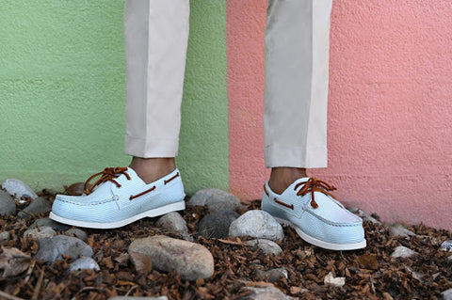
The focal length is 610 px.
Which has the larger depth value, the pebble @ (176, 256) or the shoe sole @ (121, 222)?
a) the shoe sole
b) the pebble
a) the shoe sole
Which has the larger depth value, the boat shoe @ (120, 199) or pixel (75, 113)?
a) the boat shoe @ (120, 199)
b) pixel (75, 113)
b) pixel (75, 113)
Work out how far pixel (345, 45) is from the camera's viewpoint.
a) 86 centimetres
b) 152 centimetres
b) 152 centimetres
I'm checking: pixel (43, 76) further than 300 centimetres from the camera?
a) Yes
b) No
b) No
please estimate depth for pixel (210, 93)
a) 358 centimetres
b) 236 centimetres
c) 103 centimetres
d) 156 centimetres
d) 156 centimetres
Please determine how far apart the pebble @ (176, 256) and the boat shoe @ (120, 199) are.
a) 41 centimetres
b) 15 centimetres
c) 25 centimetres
c) 25 centimetres
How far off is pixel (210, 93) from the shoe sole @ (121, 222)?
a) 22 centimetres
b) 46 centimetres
b) 46 centimetres
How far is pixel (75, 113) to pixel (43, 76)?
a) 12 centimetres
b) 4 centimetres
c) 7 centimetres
a) 12 centimetres
